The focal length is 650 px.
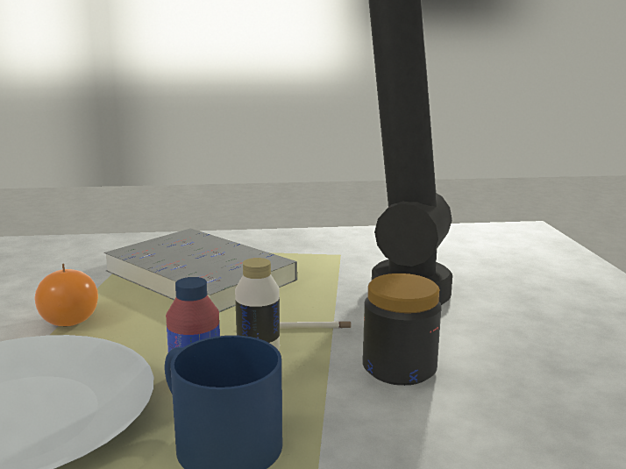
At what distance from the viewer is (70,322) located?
75.9 cm

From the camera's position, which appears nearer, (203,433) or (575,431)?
(203,433)

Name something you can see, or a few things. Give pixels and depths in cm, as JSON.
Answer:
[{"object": "jar", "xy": [401, 329], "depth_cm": 63.1}, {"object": "mug", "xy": [226, 415], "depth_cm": 50.0}, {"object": "bottle", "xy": [258, 302], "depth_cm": 69.1}, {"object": "pen", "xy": [314, 324], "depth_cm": 77.3}]

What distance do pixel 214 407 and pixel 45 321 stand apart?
387 mm

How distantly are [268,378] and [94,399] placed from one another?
210mm

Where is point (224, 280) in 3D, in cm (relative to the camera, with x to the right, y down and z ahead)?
(-11.5, 5.9, 84.5)

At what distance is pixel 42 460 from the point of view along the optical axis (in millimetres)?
526

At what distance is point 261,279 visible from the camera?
2.276 ft

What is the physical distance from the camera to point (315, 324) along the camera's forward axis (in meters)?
0.773

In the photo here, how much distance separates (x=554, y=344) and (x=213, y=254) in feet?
1.540

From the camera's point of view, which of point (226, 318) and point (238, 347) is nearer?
point (238, 347)

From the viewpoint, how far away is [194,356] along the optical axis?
56.5 cm

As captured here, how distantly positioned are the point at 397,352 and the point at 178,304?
0.217m

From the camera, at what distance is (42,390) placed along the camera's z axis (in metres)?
0.635

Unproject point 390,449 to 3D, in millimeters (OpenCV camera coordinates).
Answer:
(66, 183, 558)

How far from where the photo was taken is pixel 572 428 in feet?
1.933

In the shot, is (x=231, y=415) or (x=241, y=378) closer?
(x=231, y=415)

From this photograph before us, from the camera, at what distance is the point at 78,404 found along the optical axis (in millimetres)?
612
